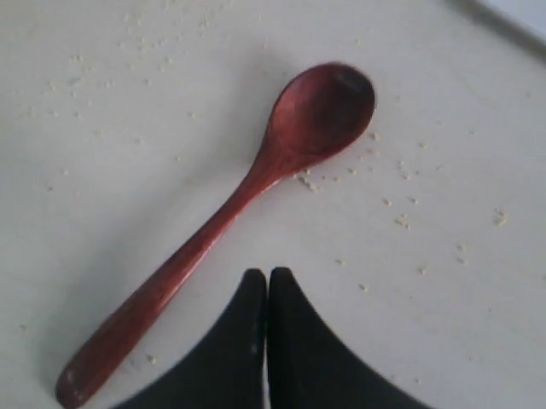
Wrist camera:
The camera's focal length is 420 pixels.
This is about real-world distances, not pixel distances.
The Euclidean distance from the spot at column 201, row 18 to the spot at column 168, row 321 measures sixteen centimetres.
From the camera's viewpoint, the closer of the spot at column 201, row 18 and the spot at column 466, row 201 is the spot at column 466, row 201.
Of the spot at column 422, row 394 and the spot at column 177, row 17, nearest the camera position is the spot at column 422, row 394.
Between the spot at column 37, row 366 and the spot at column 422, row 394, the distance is fourteen centimetres.
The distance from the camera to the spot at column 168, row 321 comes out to sixteen centimetres.
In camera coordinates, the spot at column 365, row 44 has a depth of twenty-three centimetres.
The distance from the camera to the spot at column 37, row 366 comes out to sixteen centimetres.
